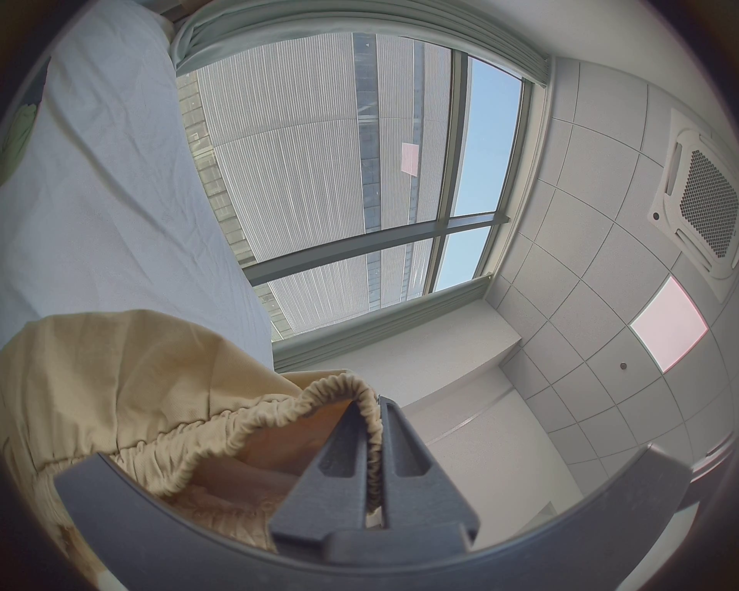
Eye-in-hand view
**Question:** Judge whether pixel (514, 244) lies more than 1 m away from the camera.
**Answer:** Yes

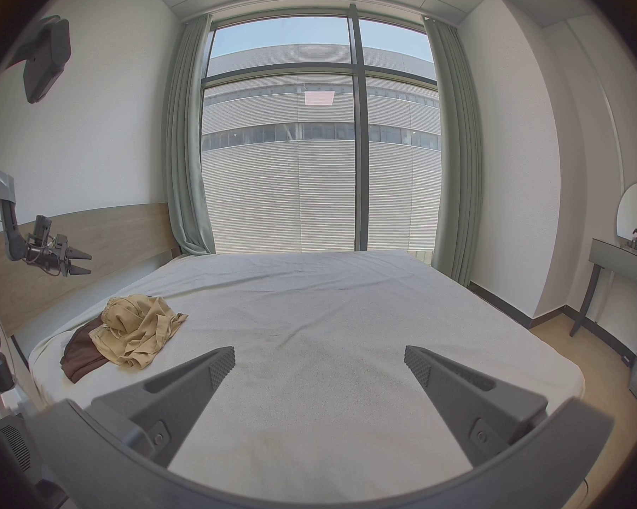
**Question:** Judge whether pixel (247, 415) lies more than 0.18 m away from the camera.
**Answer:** Yes

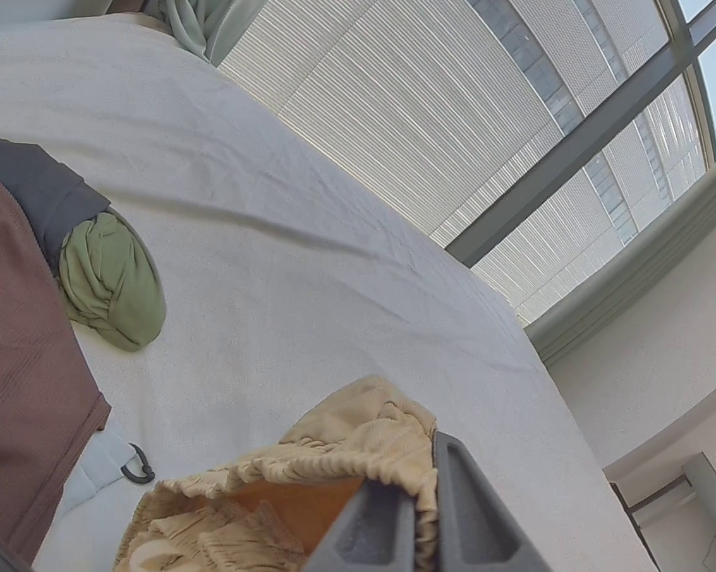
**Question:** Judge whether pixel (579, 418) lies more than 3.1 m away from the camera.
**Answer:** No

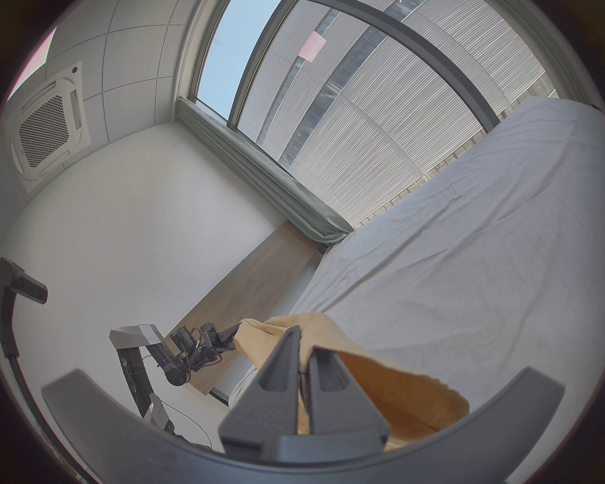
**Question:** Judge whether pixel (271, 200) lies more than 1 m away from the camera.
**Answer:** Yes

